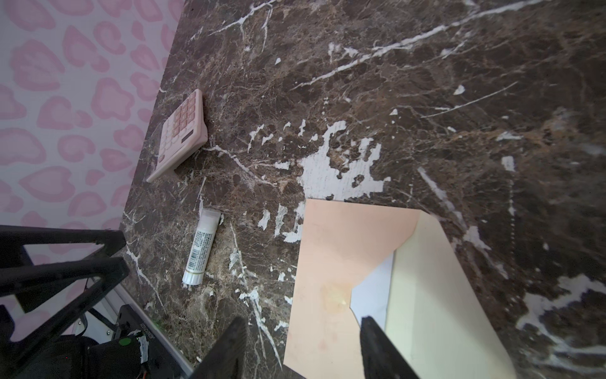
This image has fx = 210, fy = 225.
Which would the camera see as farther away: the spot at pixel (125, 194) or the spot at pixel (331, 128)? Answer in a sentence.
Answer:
Of the spot at pixel (125, 194) and the spot at pixel (331, 128), the one with the larger depth is the spot at pixel (125, 194).
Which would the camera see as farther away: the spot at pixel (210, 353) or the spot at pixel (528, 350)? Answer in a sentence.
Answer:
Of the spot at pixel (210, 353) and the spot at pixel (528, 350), the one with the larger depth is the spot at pixel (528, 350).
